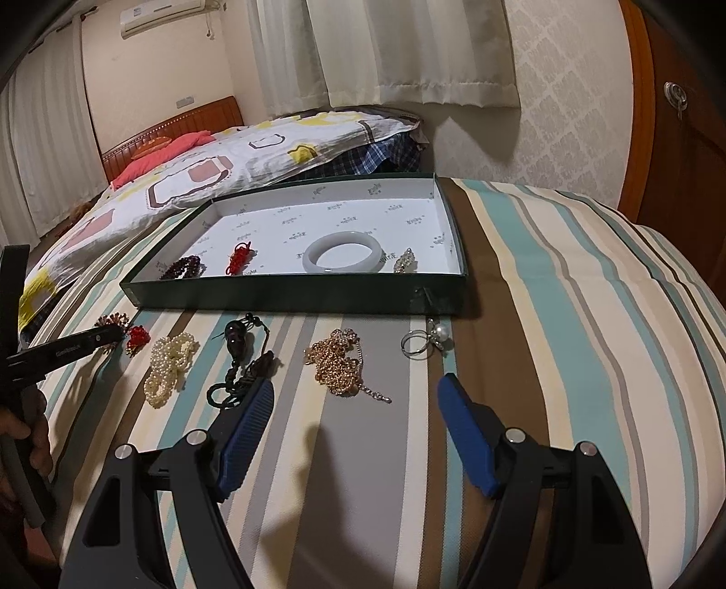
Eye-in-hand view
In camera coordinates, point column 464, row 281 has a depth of 15.8 cm.
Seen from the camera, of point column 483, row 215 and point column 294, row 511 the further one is point column 483, row 215.
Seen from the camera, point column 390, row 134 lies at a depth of 78.7 cm.
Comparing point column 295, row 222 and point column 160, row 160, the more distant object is point column 160, row 160.
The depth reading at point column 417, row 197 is 32.4 cm.
